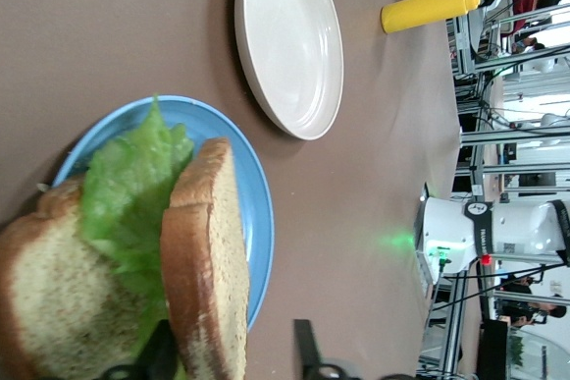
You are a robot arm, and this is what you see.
In the image, to point at the bread slice near <202, 245>, up or down for the end effector? Tell me briefly.
Should be up.
How far forward, along the gripper's axis, is the blue plate near <204, 122> from the tips of the jaws? Tell me briefly.
About 13.5 centimeters, forward only.
What lateral and vertical jog brings the TCP onto the line toward the blue plate near <204, 122>? Answer in a sentence.
Move 3.2 centimeters left and 10.7 centimeters up to align with the blue plate near <204, 122>.
L/R offset to the bread slice near <202, 245> from the tips? Tell me briefly.
Maybe 1.0 centimeters left.
